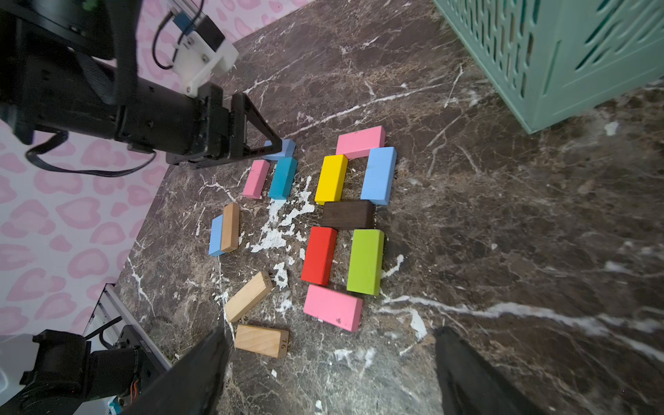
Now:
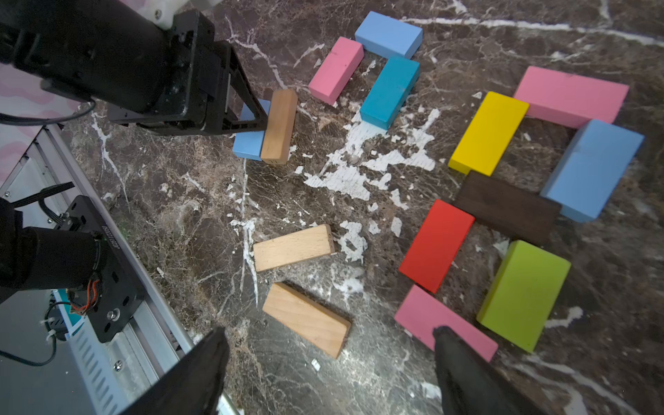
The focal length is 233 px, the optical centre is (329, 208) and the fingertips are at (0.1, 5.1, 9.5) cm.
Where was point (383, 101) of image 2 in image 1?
[278, 184]
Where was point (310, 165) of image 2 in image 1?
[253, 239]
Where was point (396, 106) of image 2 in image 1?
[285, 184]
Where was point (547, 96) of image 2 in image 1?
[349, 146]
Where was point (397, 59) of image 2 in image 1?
[281, 159]
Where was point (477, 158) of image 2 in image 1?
[326, 194]
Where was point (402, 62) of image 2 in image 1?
[283, 159]
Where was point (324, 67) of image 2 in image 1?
[248, 180]
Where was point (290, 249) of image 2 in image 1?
[244, 297]
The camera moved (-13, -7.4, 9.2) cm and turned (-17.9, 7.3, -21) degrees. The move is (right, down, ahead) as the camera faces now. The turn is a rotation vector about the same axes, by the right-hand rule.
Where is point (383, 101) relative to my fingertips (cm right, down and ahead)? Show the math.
In image 1: (278, 184)
Lens distortion: small
Corrected for the turn = (278, 184) rotated by (17.9, -7.3, 21) degrees = (268, 79)
Parallax in x = 268 - 383 = -115 px
Pixels from centre = 268 - 329 = -61 px
Depth = (focal length · move right - pixels from centre · move ahead) / parallax = (233 · (-13) - (-61) · 9.2) / (-115) = (-3029 - (-561.2)) / (-115) = -2467.8 / (-115) = 21.5 cm
Right of the camera ≈ 5.0 cm
Down from the camera ≈ -9.2 cm
Offset = (right, down, depth) - fingertips = (5.0, -9.2, 21.5) - (0.1, 5.1, 9.5) = (4.9, -14.3, 12.0) cm
Between the fingers? no
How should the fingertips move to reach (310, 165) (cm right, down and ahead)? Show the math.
In image 1: (253, 239)
Lens distortion: small
Corrected for the turn = (253, 239) rotated by (17.9, -7.3, 21) degrees = (224, 129)
Parallax in x = 224 - 310 = -86 px
Pixels from centre = 224 - 329 = -105 px
Depth = (focal length · move right - pixels from centre · move ahead) / parallax = (233 · (-13) - (-105) · 9.2) / (-86) = (-3029 - (-966)) / (-86) = -2063 / (-86) = 24.0 cm
Right of the camera ≈ -1.9 cm
Down from the camera ≈ -4.1 cm
Offset = (right, down, depth) - fingertips = (-1.9, -4.1, 24.0) - (0.1, 5.1, 9.5) = (-2.0, -9.2, 14.5) cm
Between the fingers? no
